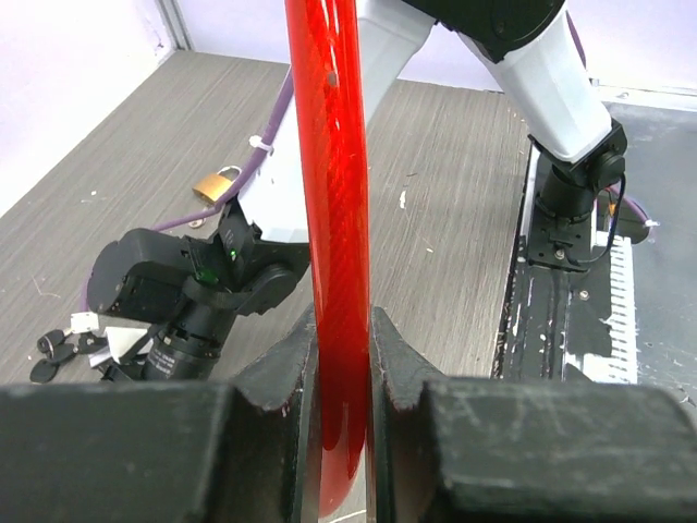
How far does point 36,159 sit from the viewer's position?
670mm

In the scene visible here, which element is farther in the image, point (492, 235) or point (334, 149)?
point (492, 235)

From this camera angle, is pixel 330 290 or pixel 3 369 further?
pixel 3 369

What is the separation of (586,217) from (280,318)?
0.395m

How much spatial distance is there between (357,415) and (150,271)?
0.824 ft

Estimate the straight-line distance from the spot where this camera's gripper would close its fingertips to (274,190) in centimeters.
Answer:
18.0

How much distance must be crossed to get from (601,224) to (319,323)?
54.9 centimetres

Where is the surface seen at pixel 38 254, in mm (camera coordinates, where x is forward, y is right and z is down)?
(569, -419, -13)

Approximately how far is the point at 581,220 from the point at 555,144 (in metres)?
0.165

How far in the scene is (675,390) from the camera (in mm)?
410

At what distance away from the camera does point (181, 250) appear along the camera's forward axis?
1.093ft

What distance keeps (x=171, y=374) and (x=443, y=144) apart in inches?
19.41

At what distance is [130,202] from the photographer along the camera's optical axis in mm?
617

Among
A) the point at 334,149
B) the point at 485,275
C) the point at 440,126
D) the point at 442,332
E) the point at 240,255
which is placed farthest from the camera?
the point at 440,126

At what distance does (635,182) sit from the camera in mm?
572

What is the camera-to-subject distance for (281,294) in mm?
354

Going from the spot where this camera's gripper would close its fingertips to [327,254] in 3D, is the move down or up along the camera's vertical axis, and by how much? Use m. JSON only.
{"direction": "up", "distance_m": 0.019}

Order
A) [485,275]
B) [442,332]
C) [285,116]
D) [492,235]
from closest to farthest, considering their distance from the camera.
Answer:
1. [285,116]
2. [442,332]
3. [485,275]
4. [492,235]

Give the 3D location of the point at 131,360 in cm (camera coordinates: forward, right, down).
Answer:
(39.0, -20.0, 8.9)

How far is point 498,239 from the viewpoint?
0.534 m

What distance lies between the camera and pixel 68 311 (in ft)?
1.685

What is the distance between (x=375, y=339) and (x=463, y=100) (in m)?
0.692

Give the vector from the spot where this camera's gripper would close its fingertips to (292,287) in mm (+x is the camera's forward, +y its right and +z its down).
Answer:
(204, -44, 2)

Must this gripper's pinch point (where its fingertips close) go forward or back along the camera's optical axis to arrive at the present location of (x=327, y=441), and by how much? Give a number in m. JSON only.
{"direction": "back", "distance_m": 0.040}

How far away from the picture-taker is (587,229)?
0.523 meters

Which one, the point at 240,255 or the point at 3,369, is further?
the point at 3,369

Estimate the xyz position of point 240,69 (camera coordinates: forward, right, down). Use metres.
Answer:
(0.809, -0.208, -0.372)
